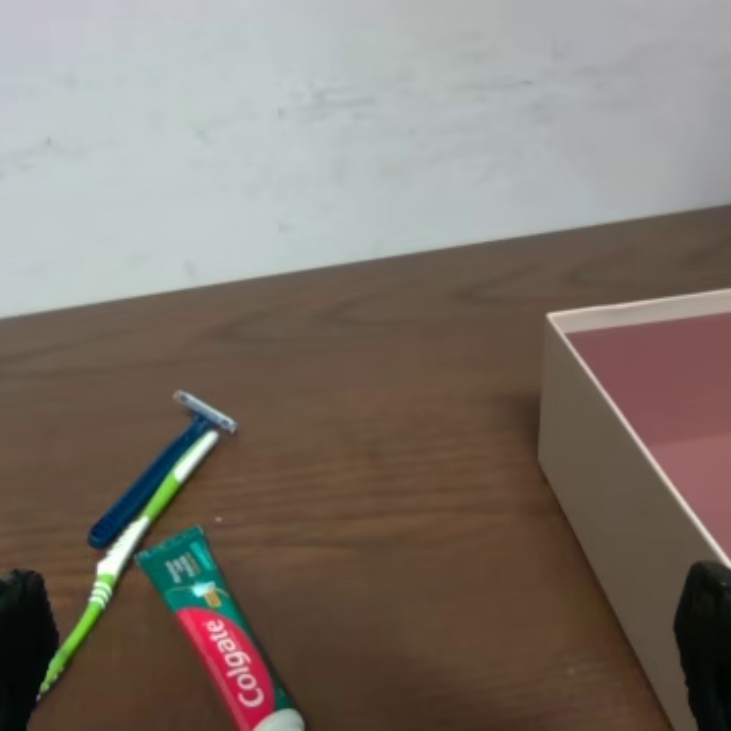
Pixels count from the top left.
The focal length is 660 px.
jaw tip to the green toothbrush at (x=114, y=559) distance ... 26.0 centimetres
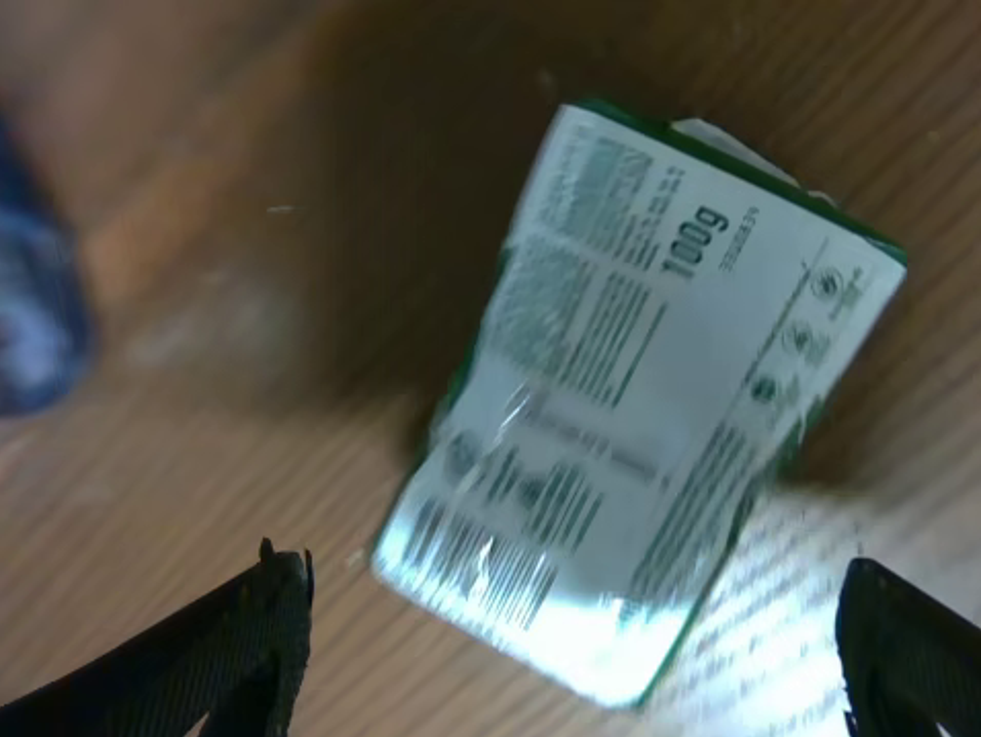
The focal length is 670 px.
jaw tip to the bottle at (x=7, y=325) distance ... 12.4 centimetres
